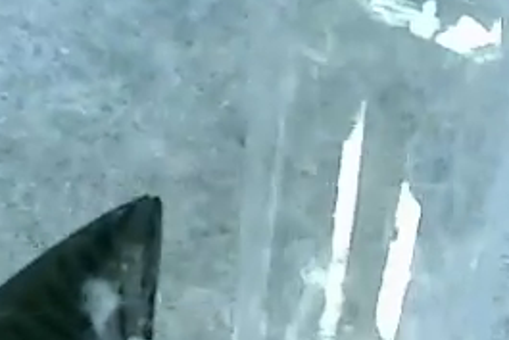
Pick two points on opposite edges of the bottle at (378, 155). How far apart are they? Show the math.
Physical span ~ 4.5 cm
Edges: (246, 145), (497, 164)
Span in pixels = sqrt((497 - 246)**2 + (164 - 145)**2) = 252 px
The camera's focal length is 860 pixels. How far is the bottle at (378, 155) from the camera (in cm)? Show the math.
Distance from the camera = focal length * physical span / span in pixels = 860 * 4.5 / 252 = 15.4 cm
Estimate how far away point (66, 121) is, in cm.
15.6
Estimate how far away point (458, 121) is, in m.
0.153
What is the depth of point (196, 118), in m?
0.155
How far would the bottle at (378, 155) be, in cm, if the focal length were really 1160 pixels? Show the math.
Distance from the camera = focal length * physical span / span in pixels = 1160 * 4.5 / 252 = 20.7 cm
